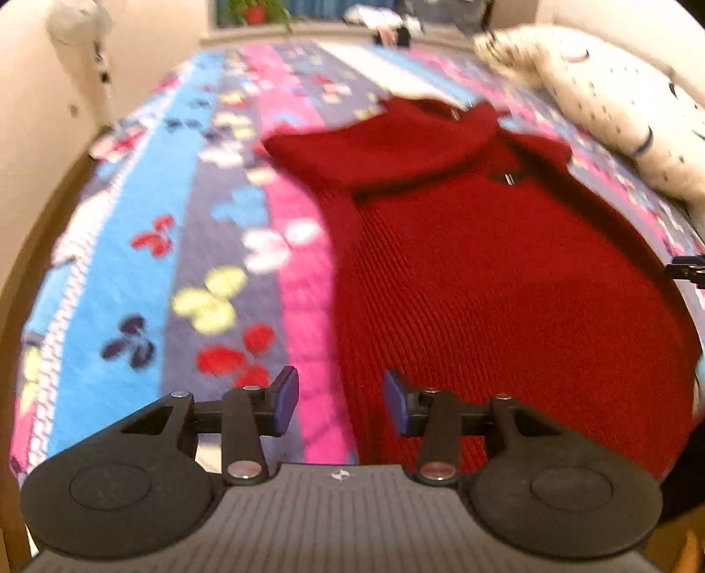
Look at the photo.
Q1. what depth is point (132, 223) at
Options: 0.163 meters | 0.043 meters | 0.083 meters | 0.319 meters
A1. 0.319 meters

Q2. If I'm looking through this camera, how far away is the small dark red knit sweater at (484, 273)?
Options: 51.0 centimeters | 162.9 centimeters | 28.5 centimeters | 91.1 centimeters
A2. 28.5 centimeters

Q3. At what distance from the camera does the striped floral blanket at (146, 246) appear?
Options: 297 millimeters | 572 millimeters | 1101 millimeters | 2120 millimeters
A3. 297 millimeters

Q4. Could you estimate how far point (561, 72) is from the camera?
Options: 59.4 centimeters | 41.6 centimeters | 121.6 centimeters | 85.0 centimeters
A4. 85.0 centimeters

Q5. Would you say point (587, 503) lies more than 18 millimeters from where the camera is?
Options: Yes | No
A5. Yes

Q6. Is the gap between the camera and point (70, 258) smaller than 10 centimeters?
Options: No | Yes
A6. No

